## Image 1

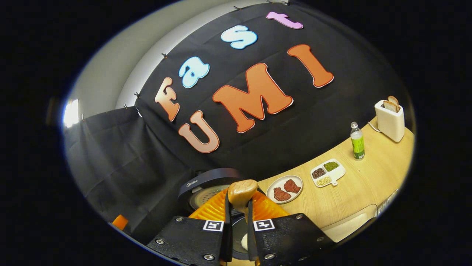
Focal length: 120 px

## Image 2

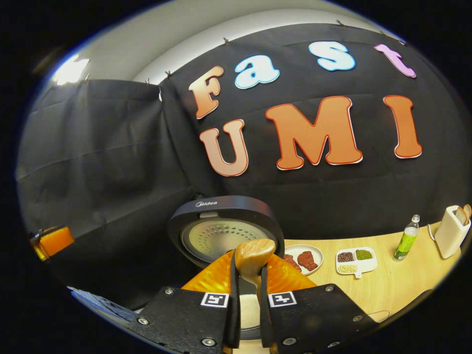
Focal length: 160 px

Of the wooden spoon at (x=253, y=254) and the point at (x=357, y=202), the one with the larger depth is the point at (x=357, y=202).
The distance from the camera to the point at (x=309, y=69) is 46.9 cm.
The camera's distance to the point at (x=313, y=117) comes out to 53.8 cm.
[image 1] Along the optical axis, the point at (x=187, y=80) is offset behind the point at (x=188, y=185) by 41.5 cm.
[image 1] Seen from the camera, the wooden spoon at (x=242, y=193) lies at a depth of 10.4 cm.
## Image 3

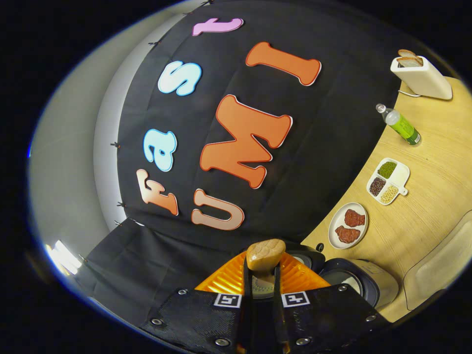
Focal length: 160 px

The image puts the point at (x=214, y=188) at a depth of 78.2 cm.
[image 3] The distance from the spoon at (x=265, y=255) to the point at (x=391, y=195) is 51.4 cm.
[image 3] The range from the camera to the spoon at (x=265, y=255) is 10.0 cm.
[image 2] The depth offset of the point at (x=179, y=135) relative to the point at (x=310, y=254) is 47.5 cm.
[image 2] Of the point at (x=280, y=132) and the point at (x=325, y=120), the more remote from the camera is the point at (x=280, y=132).
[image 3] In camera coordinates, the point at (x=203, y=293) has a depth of 6.4 cm.
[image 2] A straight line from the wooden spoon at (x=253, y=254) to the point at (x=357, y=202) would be 65.4 cm long.
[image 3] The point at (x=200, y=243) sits 102.5 cm from the camera.
